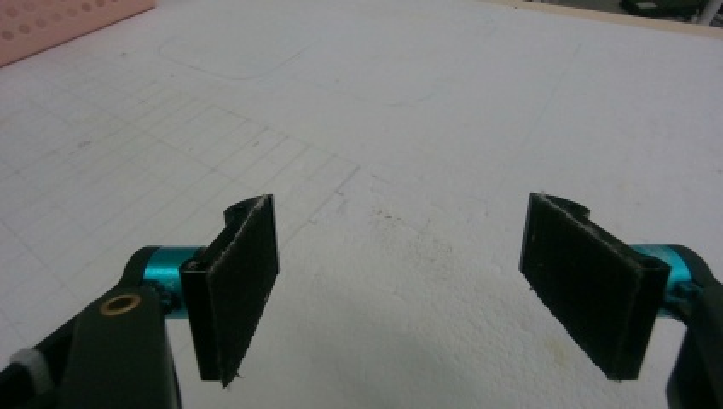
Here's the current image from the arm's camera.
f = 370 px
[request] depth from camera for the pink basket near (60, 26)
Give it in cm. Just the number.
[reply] 37.4
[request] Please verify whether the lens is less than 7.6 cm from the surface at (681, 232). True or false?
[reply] False
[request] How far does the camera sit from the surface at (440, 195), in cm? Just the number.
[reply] 19.9
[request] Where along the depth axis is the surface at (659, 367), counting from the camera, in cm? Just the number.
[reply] 13.4
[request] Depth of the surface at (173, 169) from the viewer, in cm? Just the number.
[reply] 23.2
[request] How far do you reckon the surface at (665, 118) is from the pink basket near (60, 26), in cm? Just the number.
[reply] 53.1
